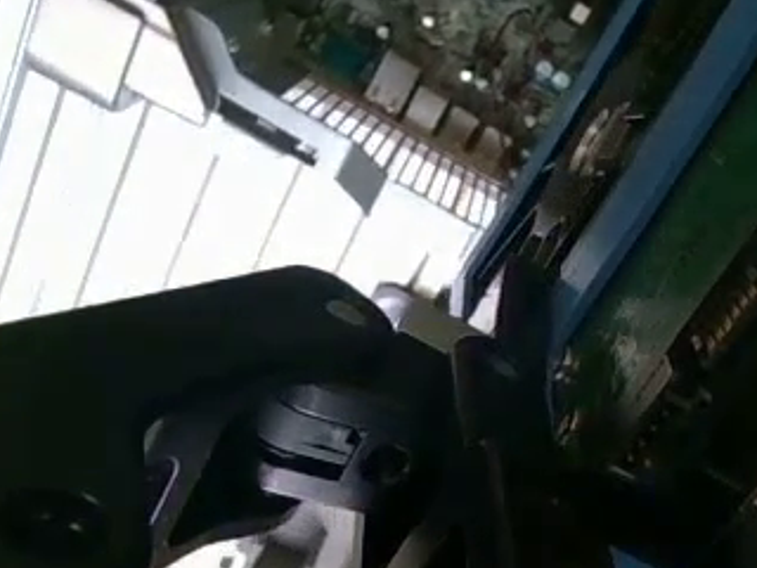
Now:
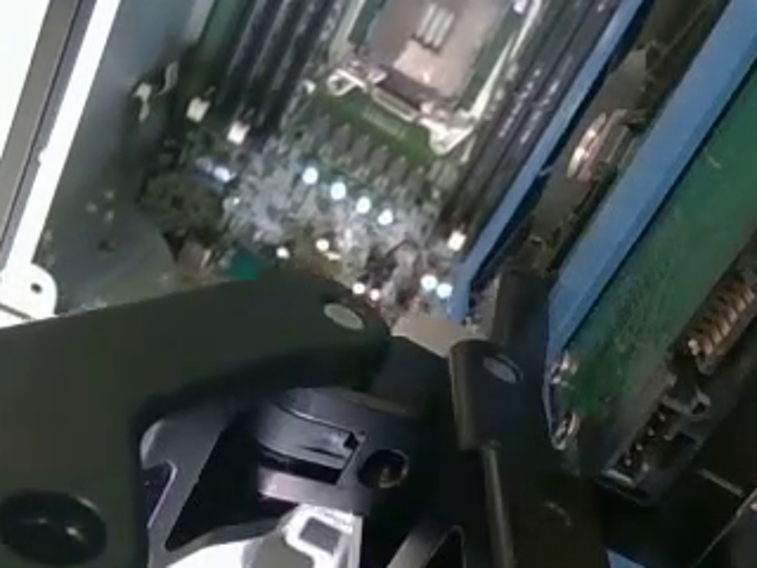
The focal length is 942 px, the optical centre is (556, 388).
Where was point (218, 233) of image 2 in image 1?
[309, 13]
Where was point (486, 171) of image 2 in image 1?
out of view
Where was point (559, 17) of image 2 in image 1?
out of view
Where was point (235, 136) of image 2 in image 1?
out of view
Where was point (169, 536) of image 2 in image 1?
on the gripper
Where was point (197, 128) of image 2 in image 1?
out of view
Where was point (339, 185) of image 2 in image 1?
out of view
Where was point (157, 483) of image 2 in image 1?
on the gripper
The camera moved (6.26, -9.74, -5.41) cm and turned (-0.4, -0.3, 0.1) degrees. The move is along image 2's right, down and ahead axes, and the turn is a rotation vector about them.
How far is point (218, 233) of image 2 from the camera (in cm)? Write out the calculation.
In image 1: (309, 13)
Lens distortion: small
With the camera's turn undone = (309, 13) rotated by (0.4, 0.3, -0.1) degrees = (313, 6)
Disparity in y = 6 − 233 = -227 px
Pixels from centre = 6 − 388 = -382 px
Depth = (focal length × move down − pixels from centre × move ahead) ÷ disparity = (942 × (-9.74) − (-382) × (-5.41)) ÷ (-227) = (-9175.08 − 2066.62) ÷ (-227) = -11241.7 ÷ (-227) = 49.5 cm
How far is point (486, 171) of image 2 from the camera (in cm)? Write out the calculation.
In image 1: out of view, so can't triangulate
Estimated depth ≈ 47.7 cm
